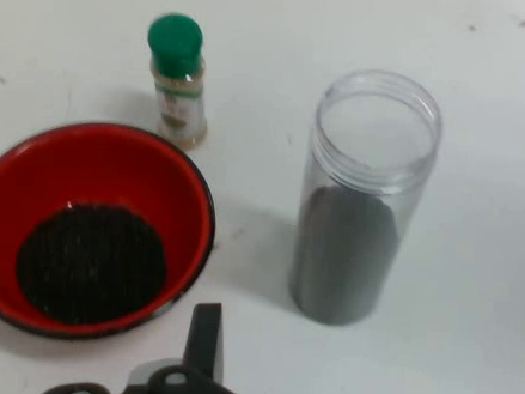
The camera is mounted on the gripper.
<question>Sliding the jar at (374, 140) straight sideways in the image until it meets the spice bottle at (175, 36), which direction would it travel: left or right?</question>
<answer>left</answer>
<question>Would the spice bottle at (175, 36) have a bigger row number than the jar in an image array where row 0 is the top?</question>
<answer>no</answer>
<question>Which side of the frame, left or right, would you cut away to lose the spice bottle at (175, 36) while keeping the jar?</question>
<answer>left</answer>
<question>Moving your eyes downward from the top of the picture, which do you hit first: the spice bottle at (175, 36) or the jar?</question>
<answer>the spice bottle</answer>
